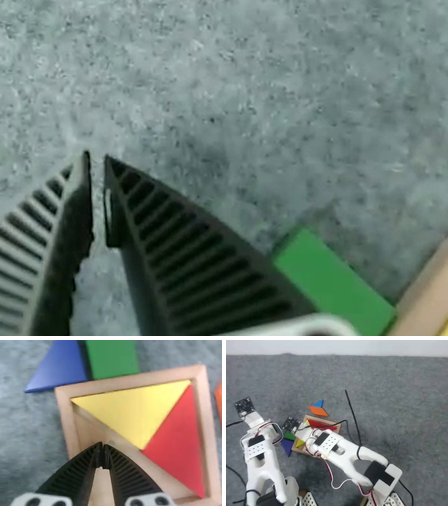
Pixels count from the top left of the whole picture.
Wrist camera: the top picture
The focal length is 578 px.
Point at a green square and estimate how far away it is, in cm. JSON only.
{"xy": [334, 285], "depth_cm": 16.4}
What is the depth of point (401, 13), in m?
0.194
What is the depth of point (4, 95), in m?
0.176
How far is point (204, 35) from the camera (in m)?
0.186
